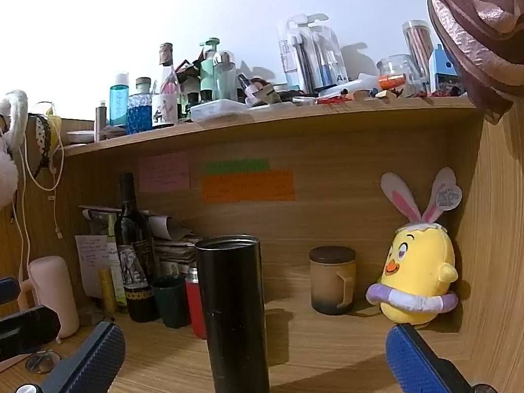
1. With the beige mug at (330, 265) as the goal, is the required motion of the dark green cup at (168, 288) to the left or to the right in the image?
right
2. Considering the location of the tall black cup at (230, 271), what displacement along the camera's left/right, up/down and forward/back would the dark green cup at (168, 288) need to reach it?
0.129 m right, 0.057 m up and 0.257 m back
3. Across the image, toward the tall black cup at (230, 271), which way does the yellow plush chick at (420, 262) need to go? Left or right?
left
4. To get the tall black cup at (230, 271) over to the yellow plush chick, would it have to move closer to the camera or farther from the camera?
farther
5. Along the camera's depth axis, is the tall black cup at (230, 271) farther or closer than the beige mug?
closer
